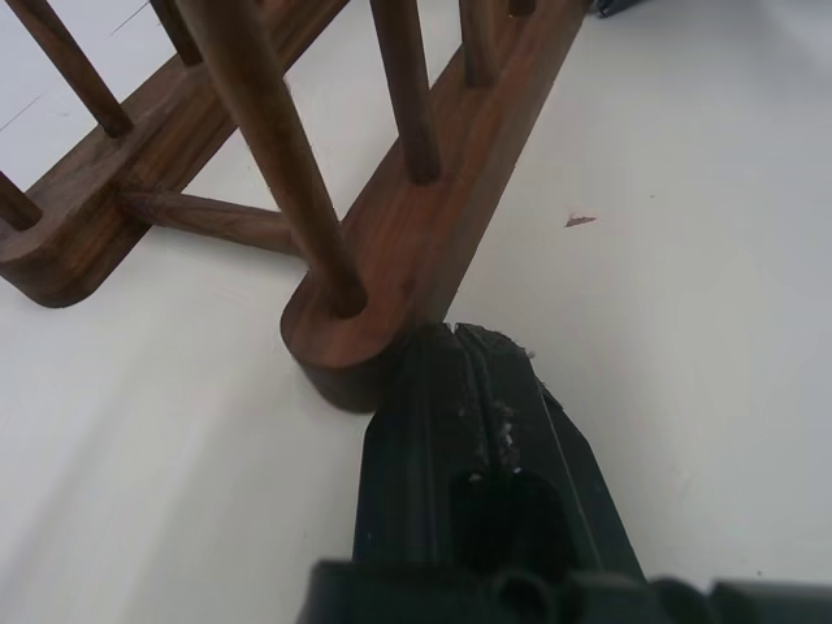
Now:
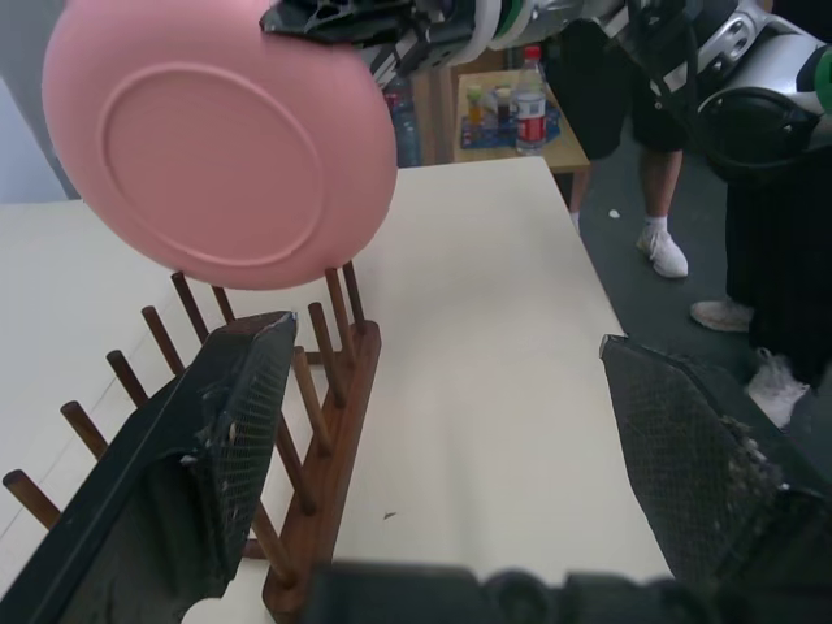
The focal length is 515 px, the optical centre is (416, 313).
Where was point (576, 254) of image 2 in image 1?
out of view
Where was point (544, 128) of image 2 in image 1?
out of view
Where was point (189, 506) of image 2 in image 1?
on the gripper
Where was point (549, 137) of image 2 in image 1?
out of view
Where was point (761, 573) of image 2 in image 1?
on the gripper
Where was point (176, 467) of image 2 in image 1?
on the gripper
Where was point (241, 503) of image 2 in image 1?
on the gripper
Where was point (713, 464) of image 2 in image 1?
on the gripper
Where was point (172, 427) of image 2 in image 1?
on the gripper
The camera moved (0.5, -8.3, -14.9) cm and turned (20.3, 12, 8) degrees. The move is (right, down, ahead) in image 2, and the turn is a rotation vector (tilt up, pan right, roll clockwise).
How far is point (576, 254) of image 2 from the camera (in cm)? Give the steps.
Match in image 1: out of view, so can't triangulate
Depth ≈ 46.9 cm
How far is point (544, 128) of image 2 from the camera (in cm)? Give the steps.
Match in image 1: out of view, so can't triangulate
Depth ≈ 107.3 cm
